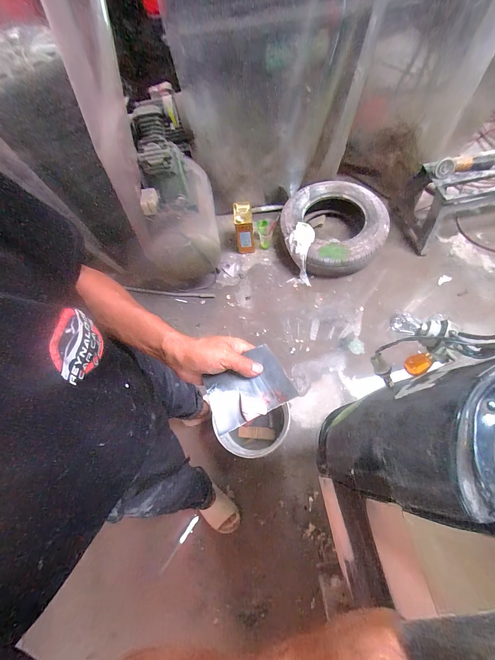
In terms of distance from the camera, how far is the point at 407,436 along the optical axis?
23.8 centimetres

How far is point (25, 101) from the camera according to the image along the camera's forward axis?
3.272 ft

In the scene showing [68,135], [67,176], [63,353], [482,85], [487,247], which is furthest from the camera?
[487,247]

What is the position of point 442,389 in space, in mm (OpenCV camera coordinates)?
(175, 53, 230)

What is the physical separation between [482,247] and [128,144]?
2105 millimetres

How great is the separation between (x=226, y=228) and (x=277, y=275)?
59.9cm

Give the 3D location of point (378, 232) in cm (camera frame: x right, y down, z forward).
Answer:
(75.6, -55.9, 148.6)

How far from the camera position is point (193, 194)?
49.79 inches

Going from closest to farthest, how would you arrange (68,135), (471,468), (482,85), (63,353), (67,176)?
1. (471,468)
2. (63,353)
3. (68,135)
4. (67,176)
5. (482,85)

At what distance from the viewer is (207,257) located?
1.343 metres

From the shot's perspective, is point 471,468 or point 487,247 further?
point 487,247

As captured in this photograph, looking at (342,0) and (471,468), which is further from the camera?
(342,0)

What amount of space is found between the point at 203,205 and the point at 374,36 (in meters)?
1.220

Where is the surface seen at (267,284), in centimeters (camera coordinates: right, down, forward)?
(12.6, -27.9, 160.4)

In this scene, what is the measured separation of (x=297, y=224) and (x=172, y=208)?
0.705 metres

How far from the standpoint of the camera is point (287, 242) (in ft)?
4.891

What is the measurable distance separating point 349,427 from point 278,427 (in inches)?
31.36

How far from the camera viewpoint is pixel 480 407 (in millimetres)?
198

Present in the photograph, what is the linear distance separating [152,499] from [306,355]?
0.960 metres

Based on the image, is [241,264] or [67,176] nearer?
[67,176]

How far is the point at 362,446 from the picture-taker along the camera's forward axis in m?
0.333

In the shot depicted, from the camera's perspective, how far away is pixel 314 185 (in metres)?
1.655

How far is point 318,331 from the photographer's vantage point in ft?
4.923
